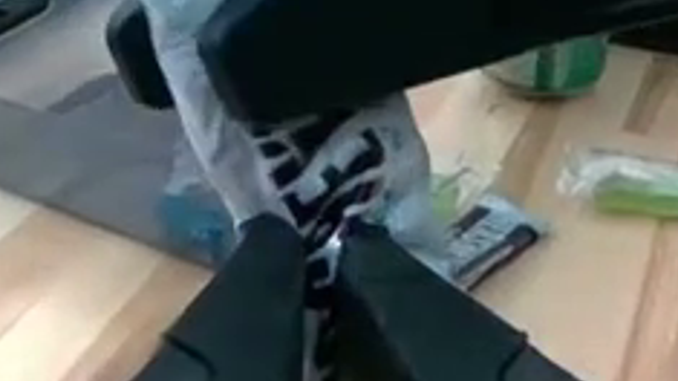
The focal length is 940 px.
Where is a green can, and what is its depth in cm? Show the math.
Location: (555, 73)
Edges: (507, 84), (605, 60)
Size in pixels = √((605 − 507)² + (84 − 60)²) = 101 px
Physical size ≈ 5.1 cm
Distance from the camera = focal length × physical size ÷ size in pixels = 940 × 5.1 ÷ 101 = 47.5 cm
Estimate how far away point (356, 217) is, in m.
0.106
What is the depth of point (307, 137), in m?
0.104
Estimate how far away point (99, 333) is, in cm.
35.4
